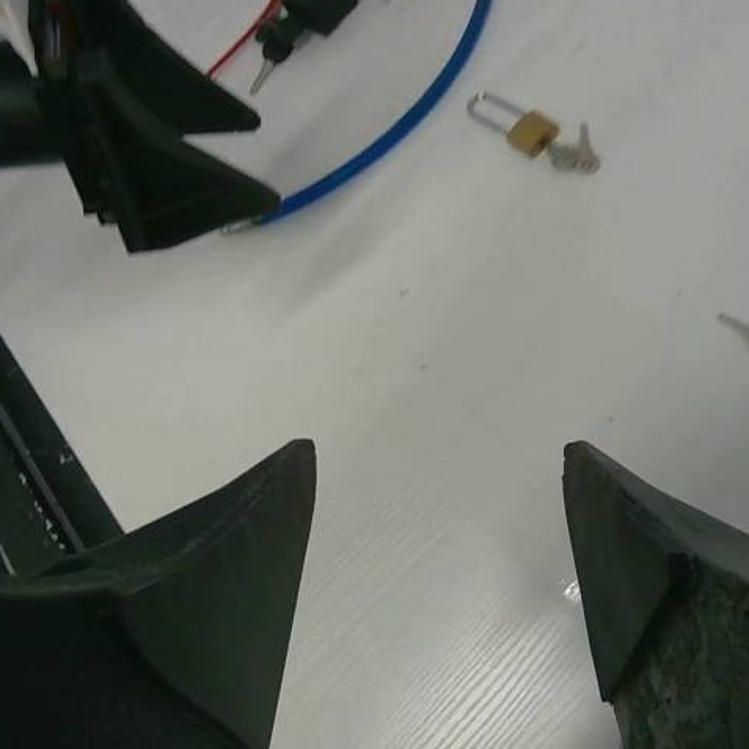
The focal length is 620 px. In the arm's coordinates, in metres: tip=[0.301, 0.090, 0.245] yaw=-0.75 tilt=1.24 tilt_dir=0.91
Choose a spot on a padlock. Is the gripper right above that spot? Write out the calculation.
Padlock: pixel (533, 132)
Where the gripper would land: (544, 545)
Gap right in the picture: about 0.010 m
Gap up in the picture: about 0.293 m
Picture right, in the arm's axes = (cos(yaw), sin(yaw)) = (cos(-0.75), sin(-0.75)) = (0.732, -0.682)
Picture up, in the arm's axes = (-sin(yaw), cos(yaw)) = (0.682, 0.732)
Move = gap right * picture right + gap up * picture up = 0.010 * (0.732, -0.682) + 0.293 * (0.682, 0.732) = (0.207, 0.208) m
Goal = tip + move = (0.301, 0.090) + (0.207, 0.208) = (0.508, 0.298) m
Length of the move = sqrt(0.207^2 + 0.208^2) = 0.293 m
Lined up (within 0.02 m)? 0.293 >= 0.02, so no
